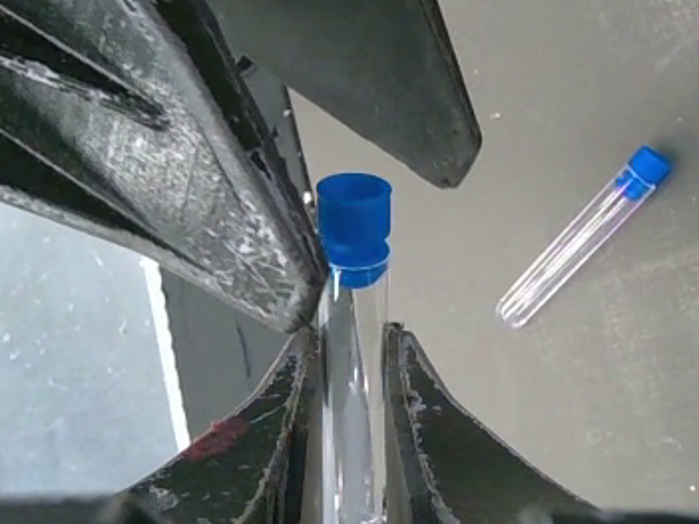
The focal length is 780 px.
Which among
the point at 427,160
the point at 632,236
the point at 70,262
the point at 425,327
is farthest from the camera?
the point at 70,262

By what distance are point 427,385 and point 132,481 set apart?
14.82 inches

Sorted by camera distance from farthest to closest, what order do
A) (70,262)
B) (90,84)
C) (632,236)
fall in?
1. (70,262)
2. (632,236)
3. (90,84)

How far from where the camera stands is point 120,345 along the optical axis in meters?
0.46

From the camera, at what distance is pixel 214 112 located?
0.11 m

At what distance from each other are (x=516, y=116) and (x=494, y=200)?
0.03m

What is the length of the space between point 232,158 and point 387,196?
2.9 cm

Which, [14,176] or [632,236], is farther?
[632,236]

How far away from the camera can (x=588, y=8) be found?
28.3 centimetres

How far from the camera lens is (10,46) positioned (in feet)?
0.37

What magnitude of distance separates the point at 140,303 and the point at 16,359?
0.14 m

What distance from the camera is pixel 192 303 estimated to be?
41.7 cm

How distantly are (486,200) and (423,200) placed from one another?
0.102 ft

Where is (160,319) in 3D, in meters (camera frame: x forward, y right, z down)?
(0.435, -0.104, 0.031)

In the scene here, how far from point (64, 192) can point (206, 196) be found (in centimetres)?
2.7

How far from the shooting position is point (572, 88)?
0.29 meters

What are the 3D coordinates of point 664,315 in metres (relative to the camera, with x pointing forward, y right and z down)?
(0.265, 0.108, 0.018)

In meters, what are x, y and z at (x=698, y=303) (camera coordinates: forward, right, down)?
(0.258, 0.117, 0.014)

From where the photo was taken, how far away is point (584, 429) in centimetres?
28.3

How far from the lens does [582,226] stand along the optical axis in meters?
0.28

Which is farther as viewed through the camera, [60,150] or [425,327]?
[425,327]

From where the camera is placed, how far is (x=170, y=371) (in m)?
0.43

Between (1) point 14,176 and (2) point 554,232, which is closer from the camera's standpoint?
(1) point 14,176
